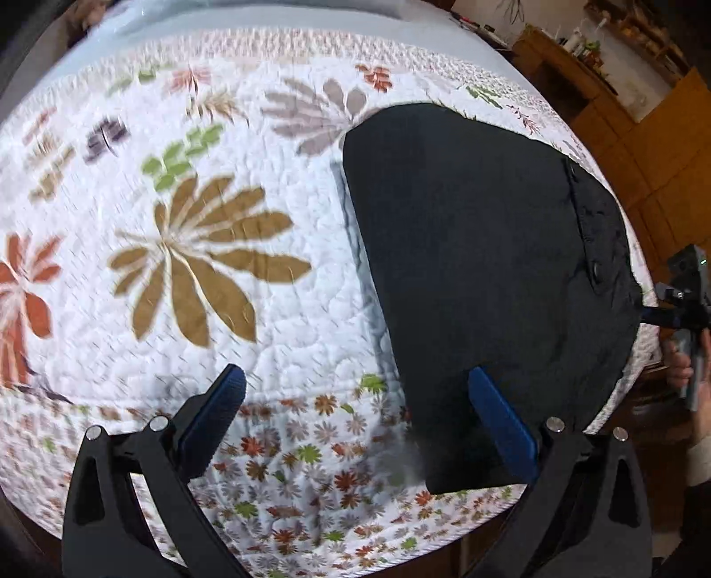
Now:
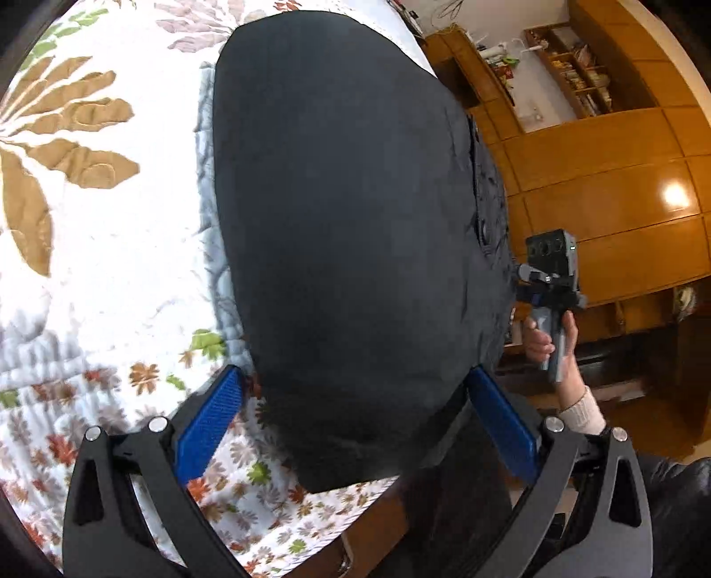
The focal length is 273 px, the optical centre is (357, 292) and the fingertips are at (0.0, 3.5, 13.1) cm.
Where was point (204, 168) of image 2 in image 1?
[359, 258]
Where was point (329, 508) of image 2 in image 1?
[446, 516]
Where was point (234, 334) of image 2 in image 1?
[392, 377]
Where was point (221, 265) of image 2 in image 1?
[382, 330]
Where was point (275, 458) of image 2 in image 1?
[412, 467]
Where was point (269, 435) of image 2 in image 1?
[410, 450]
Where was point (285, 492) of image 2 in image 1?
[412, 495]
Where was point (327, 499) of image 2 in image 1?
[446, 508]
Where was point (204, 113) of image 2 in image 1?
[347, 210]
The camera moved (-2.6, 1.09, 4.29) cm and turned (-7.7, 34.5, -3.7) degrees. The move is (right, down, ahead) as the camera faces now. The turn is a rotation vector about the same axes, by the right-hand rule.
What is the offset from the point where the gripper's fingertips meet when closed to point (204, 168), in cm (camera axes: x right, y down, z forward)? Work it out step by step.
In image 1: (359, 258)
Lens distortion: too large to triangulate
Estimated depth ≈ 11.1 cm
Right of the camera ≈ -7.7 cm
Down from the camera ≈ -6.3 cm
From the fingertips = (right, down, depth) - fingertips = (-7.7, -6.3, 11.1) - (0.0, 3.5, 13.1) = (-7.7, -9.8, -2.0) cm
Between the fingers? no
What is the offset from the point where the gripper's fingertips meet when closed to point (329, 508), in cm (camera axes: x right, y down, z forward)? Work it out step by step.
In image 1: (446, 516)
Lens distortion: too large to triangulate
Estimated depth ≈ 13.5 cm
Right of the camera ≈ -1.8 cm
Down from the camera ≈ 14.0 cm
From the fingertips = (right, down, depth) - fingertips = (-1.8, 14.0, 13.5) - (0.0, 3.5, 13.1) = (-1.8, 10.5, 0.4) cm
Between the fingers? no
